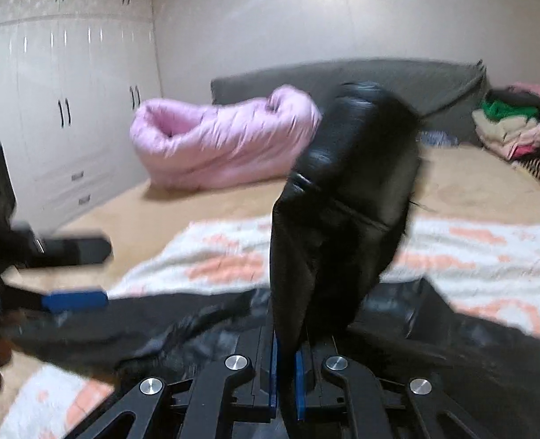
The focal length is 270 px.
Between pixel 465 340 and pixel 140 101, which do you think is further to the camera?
pixel 140 101

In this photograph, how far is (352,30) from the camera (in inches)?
65.73

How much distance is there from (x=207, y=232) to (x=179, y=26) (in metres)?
2.674

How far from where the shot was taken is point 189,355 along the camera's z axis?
0.282m

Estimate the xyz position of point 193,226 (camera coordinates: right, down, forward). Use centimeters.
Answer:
(-19.5, 1.5, 67.6)

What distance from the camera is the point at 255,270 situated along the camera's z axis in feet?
1.470

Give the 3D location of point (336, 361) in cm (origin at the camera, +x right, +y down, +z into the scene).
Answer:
(2.1, 4.4, 7.5)

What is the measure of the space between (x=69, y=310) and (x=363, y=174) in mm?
238

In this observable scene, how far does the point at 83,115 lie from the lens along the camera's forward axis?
1742 millimetres

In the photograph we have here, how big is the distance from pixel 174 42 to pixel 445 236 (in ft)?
9.624

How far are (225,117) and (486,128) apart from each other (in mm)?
1525

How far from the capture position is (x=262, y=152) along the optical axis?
948 millimetres

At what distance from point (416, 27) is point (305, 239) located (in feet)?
7.480

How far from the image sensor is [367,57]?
1.715 metres

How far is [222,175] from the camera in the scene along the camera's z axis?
0.972m

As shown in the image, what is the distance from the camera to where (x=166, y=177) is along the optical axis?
3.459ft

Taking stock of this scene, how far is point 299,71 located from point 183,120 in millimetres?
1208

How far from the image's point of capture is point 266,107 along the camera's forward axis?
3.654 feet

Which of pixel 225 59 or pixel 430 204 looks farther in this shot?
pixel 225 59

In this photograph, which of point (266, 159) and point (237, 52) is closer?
point (266, 159)

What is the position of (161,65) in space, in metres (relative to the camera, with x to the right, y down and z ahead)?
(-1.179, -1.671, 2.424)

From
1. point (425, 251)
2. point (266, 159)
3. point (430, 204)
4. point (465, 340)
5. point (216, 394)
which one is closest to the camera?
point (216, 394)

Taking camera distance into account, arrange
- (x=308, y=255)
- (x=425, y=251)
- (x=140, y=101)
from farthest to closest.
(x=140, y=101)
(x=425, y=251)
(x=308, y=255)
